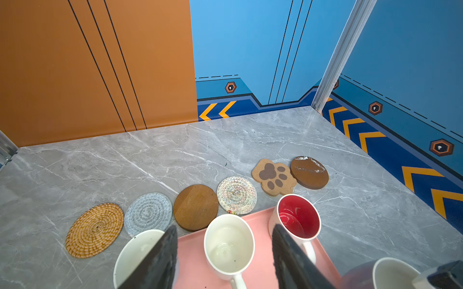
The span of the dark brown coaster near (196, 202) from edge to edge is 108 mm.
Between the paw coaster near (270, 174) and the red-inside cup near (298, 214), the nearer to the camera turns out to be the red-inside cup.
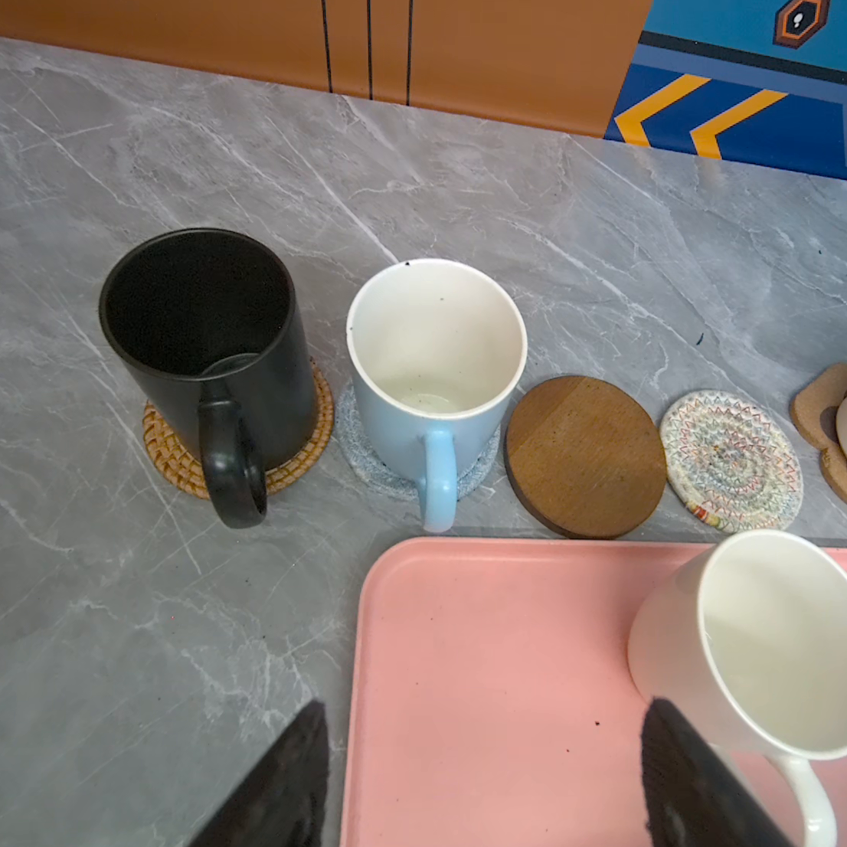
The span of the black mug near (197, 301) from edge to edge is 73 mm.
